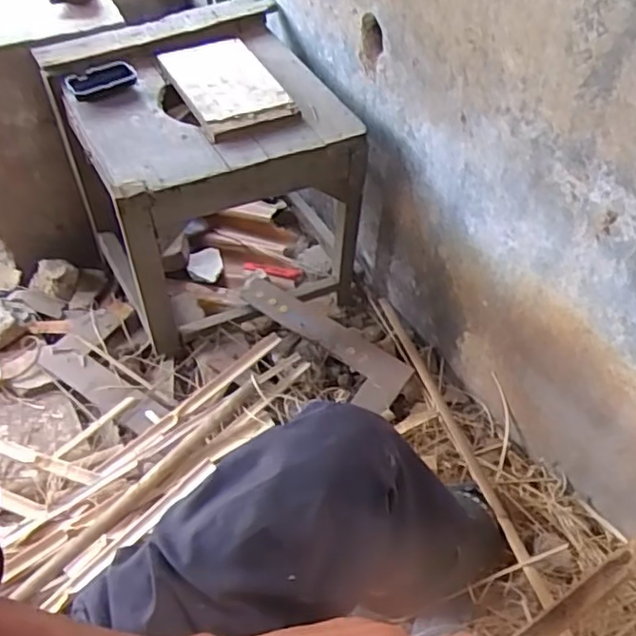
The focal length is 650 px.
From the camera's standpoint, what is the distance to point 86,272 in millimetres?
1463

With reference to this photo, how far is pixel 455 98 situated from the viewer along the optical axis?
3.094ft

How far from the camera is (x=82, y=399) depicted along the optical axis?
1213 mm

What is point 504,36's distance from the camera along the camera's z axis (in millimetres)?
807

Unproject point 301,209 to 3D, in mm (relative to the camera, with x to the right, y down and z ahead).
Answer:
(-35, -244, 1487)

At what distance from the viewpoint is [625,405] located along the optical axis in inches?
34.71

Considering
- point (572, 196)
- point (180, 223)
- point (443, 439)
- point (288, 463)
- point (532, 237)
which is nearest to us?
point (288, 463)

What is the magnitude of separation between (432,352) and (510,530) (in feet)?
1.313

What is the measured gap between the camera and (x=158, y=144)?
1071 mm

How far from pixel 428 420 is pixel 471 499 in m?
0.187

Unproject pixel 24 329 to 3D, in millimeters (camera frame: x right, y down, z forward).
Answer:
(-573, 23, 1311)

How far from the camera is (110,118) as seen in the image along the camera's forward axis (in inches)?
43.80

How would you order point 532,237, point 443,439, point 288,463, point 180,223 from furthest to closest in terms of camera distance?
point 443,439, point 180,223, point 532,237, point 288,463

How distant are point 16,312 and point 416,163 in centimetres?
85.3

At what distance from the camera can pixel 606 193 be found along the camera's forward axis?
76.7 cm

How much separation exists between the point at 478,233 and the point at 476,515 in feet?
1.459

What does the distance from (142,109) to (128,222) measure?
0.213m

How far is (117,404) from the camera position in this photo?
1195 mm

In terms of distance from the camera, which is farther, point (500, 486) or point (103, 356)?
point (103, 356)

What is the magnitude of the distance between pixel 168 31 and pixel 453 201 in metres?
0.609

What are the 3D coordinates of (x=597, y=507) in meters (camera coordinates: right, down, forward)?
(0.452, 0.306, 1.025)

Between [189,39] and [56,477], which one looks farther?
[189,39]

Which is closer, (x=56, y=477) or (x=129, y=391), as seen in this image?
(x=56, y=477)
